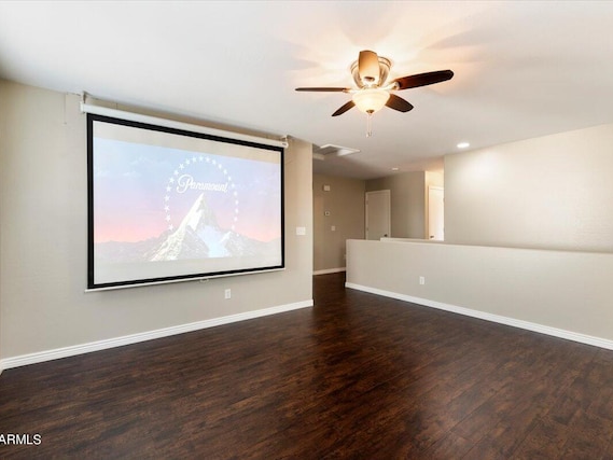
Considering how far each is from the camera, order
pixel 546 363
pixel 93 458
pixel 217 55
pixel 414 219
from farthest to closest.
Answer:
pixel 414 219 > pixel 546 363 > pixel 217 55 > pixel 93 458

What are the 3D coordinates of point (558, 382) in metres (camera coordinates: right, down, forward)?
(2.04, 1.24, 2.34)

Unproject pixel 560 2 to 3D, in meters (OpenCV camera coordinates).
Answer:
(1.44, -1.29, 1.64)

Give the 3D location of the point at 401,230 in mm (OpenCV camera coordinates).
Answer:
(2414, -1, 7389)

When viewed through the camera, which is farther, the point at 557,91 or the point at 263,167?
the point at 263,167

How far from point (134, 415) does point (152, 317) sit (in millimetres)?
1452

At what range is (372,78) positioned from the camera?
2.01m

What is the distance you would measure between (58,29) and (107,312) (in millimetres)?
2480

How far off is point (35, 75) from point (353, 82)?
9.02 feet

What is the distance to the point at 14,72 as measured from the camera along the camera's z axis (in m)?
2.45

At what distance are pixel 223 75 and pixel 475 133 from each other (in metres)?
3.39

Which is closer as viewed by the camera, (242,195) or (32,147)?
(32,147)

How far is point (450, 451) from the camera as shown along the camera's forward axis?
5.38 feet

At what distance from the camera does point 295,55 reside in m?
2.16

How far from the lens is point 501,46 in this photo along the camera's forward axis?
2.04m

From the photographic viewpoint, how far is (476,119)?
346 cm

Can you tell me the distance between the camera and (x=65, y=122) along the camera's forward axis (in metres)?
2.81

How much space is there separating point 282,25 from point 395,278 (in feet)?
13.9

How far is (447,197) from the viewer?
535 cm

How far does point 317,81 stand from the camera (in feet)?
8.31

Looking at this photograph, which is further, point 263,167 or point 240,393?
point 263,167

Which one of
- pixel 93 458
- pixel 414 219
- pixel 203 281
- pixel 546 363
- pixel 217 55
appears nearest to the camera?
pixel 93 458

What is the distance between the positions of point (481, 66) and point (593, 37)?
642mm
